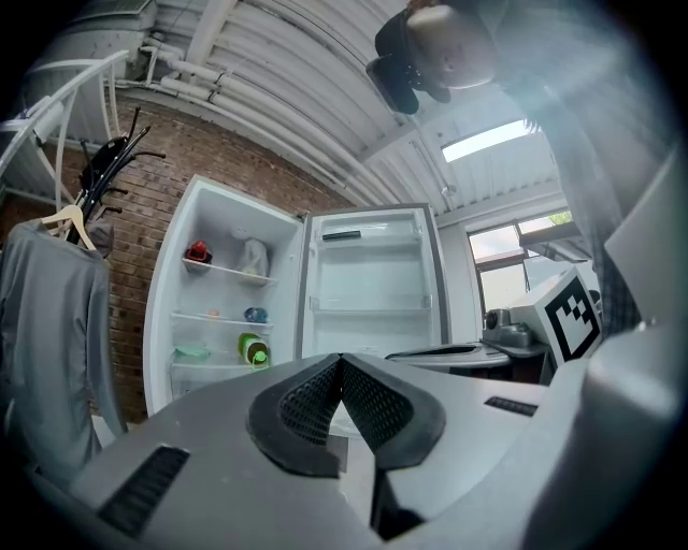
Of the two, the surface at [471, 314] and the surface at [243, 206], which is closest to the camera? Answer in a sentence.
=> Of the surface at [471, 314] and the surface at [243, 206], the lower depth value goes to the surface at [243, 206].
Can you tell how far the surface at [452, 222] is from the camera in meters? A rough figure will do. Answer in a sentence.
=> In this image, the depth of the surface at [452, 222] is roughly 2.6 m.
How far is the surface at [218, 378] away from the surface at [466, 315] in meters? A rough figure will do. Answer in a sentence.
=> The straight-line distance between the surface at [218, 378] and the surface at [466, 315] is 3.1 m.
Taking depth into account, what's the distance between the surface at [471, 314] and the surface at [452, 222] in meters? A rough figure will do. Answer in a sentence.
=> The surface at [471, 314] and the surface at [452, 222] are 1.7 m apart.
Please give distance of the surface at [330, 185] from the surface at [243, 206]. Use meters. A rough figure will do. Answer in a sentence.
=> The estimated distance from the surface at [243, 206] to the surface at [330, 185] is 1.5 m.
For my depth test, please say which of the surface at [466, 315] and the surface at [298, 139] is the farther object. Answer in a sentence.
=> Seen from the camera, of the surface at [466, 315] and the surface at [298, 139] the further one is the surface at [466, 315].
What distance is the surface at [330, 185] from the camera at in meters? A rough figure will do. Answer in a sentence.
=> In this image, the depth of the surface at [330, 185] is roughly 1.8 m.
